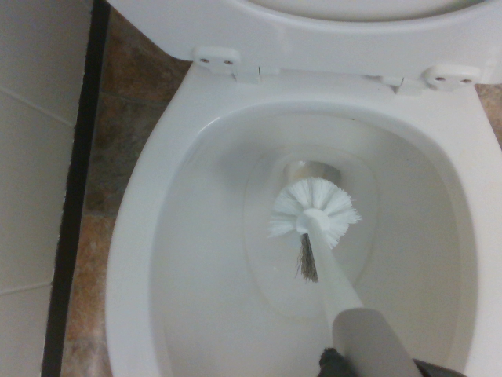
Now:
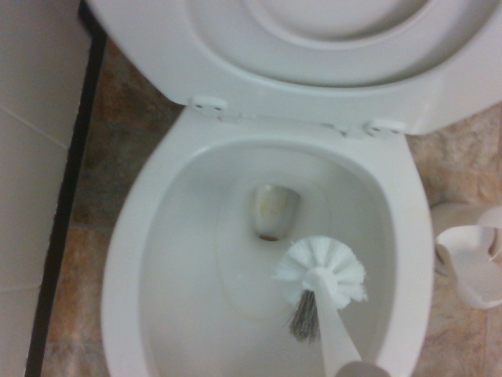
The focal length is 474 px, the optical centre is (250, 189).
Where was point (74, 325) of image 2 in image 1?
[94, 322]
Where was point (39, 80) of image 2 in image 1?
[30, 46]
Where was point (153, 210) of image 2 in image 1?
[158, 197]
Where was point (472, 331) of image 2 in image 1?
out of view
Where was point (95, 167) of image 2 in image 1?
[107, 147]
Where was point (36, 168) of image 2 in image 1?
[35, 150]
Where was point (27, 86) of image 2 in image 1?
[14, 54]
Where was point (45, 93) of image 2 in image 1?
[38, 61]
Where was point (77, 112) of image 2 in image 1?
[82, 84]
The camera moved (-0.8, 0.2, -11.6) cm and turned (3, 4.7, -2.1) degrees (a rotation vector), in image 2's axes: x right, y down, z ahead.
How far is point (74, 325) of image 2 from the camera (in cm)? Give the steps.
Same point in image 1: (94, 322)
Lens distortion: small
Without the rotation = (94, 322) rotated by (-3, -4.7, 2.1) degrees = (41, 347)
Parallax in x = 41 − 74 = -33 px
Pixels from centre = 41 − 250 = -209 px
Depth = (focal length × move right − pixels from centre × move ahead) / parallax = (474 × (-0.8) − (-209) × (-11.6)) / (-33) = (-379.2 − 2424.4) / (-33) = -2803.6 / (-33) = 85.0 cm
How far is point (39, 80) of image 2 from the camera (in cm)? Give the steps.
Same point in image 1: (30, 46)
Lens distortion: small
Without the rotation = (30, 46) rotated by (-3, -4.7, 2.1) degrees = (-10, 58)
Parallax in x = -10 − 39 = -49 px
Pixels from centre = -10 − 250 = -260 px
Depth = (focal length × move right − pixels from centre × move ahead) / parallax = (474 × (-0.8) − (-260) × (-11.6)) / (-49) = (-379.2 − 3016) / (-49) = -3395.2 / (-49) = 69.3 cm
